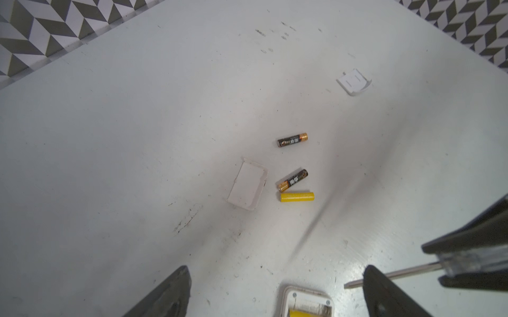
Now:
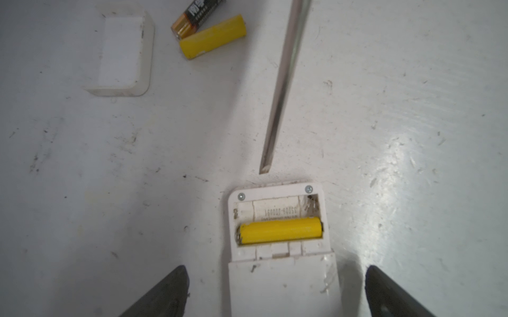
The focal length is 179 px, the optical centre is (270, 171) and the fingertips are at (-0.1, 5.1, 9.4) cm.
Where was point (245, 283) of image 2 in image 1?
out of view
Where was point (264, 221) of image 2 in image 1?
[301, 312]
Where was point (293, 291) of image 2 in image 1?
out of view
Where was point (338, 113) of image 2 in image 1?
[347, 260]
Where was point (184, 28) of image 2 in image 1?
[284, 187]
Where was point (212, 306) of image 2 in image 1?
out of view
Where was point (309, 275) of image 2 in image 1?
out of view
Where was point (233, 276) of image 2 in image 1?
out of view
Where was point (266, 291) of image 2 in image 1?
out of view
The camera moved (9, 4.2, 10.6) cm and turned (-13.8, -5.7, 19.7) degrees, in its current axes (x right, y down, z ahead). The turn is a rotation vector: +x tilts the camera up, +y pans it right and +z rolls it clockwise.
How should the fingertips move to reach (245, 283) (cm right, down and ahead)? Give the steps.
Same point in image 1: out of view, so can't triangulate
Depth ≈ 9.2 cm
Right of the camera ≈ -1.4 cm
Down from the camera ≈ 5.4 cm
From the fingertips = (right, down, depth) - fingertips = (-1.4, 5.4, 9.2) - (-0.1, 5.1, 9.4) = (-1.3, 0.3, -0.2) cm
Is that point where the fingertips would close? yes
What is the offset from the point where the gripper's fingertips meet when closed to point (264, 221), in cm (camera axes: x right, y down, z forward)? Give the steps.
Same point in image 1: (301, 312)
Lens distortion: small
With the camera's turn undone = (301, 312) rotated by (13.8, 5.7, -19.7) degrees = (349, 237)
Shift in x = 349 - 264 = 85 px
Pixels from centre = 349 - 270 = 79 px
Depth = (focal length * move right - pixels from centre * move ahead) / shift = (179 * 9 - 79 * 10.6) / 85 = (1611 - 837.4) / 85 = 773.6 / 85 = 9.1 cm
Right of the camera = (x - centre x) * depth / focal length = (264 - 270) * 9.1 / 179 = -0.3 cm
Down from the camera = (y - centre y) * depth / focal length = (221 - 171) * 9.1 / 179 = 2.5 cm
From the fingertips = (right, down, depth) - fingertips = (-0.3, 2.5, 9.1) - (-0.1, 5.1, 9.4) = (-0.2, -2.6, -0.3) cm
Is that point where the fingertips would close? no
